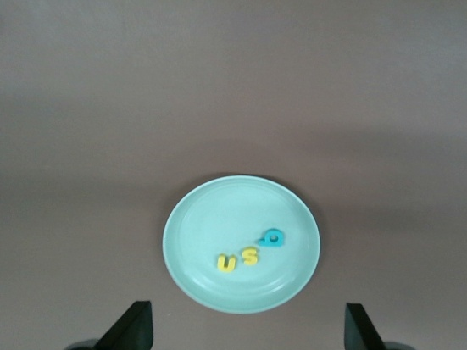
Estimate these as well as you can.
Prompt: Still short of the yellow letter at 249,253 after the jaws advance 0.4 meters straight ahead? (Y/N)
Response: N.

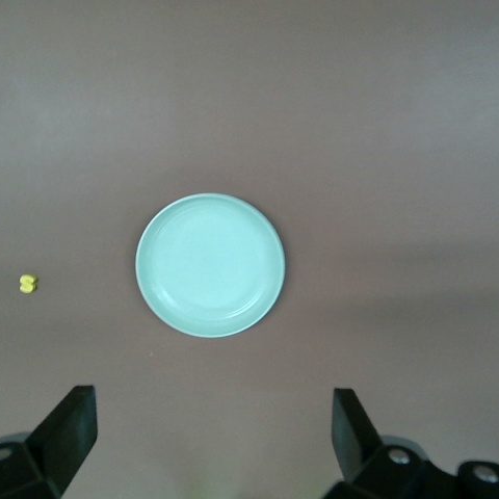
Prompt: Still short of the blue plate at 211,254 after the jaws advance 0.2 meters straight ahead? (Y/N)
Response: Y.

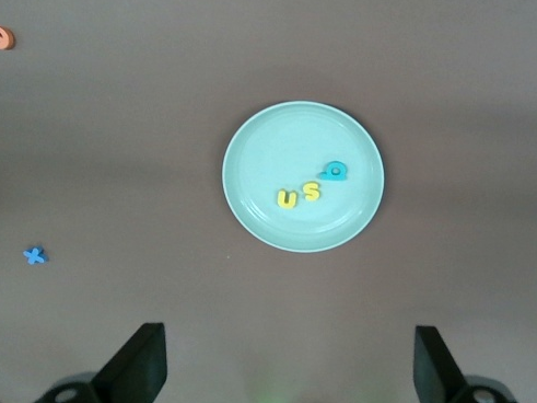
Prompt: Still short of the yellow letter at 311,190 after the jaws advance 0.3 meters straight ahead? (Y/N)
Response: Y.

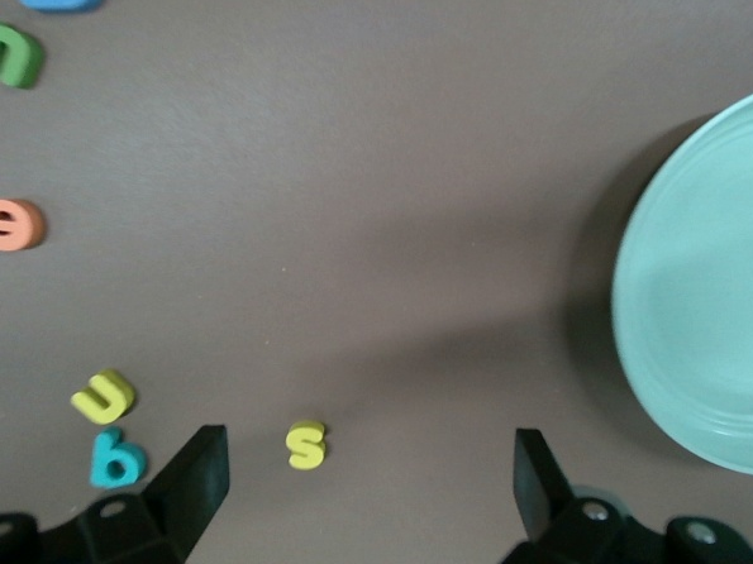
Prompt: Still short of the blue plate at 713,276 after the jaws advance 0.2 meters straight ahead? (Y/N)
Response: N.

